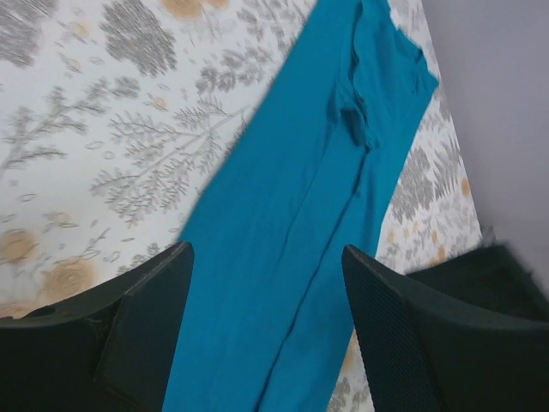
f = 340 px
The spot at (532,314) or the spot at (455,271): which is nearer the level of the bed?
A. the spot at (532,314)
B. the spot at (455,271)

B.

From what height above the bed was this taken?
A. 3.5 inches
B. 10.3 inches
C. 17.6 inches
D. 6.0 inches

B.

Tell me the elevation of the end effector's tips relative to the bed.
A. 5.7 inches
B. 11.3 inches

A.

